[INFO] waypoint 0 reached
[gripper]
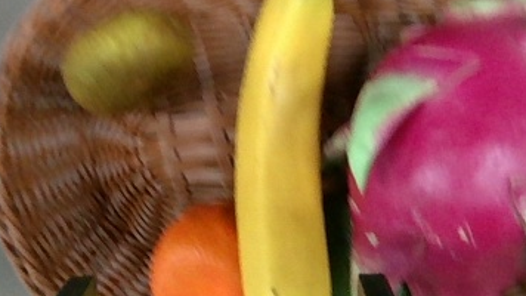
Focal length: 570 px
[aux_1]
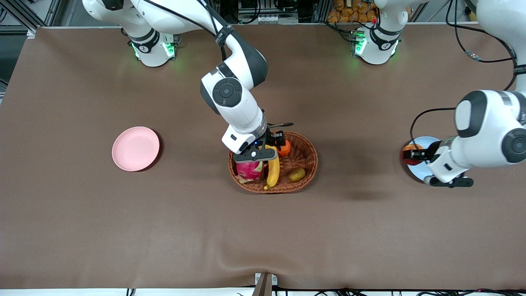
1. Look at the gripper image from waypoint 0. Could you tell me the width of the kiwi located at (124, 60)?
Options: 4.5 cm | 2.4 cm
4.5 cm
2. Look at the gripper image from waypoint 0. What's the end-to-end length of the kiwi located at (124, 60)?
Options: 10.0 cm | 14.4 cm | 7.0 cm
7.0 cm
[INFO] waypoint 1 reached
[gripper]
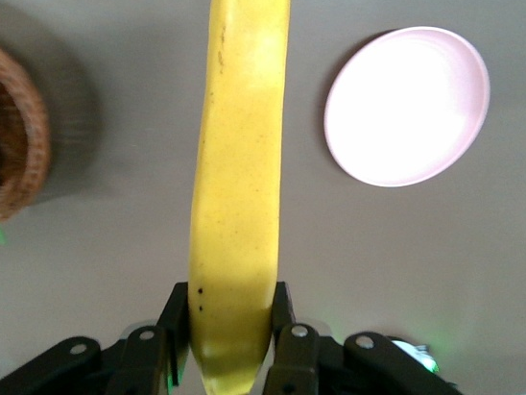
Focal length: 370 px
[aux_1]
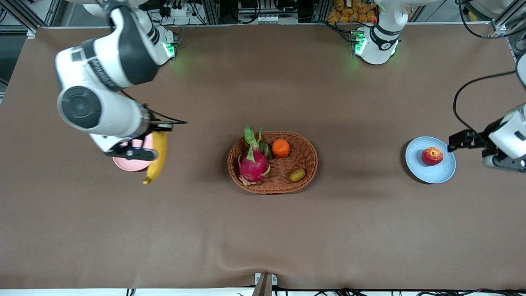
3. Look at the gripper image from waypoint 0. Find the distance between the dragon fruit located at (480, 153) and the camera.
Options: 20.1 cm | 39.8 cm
20.1 cm
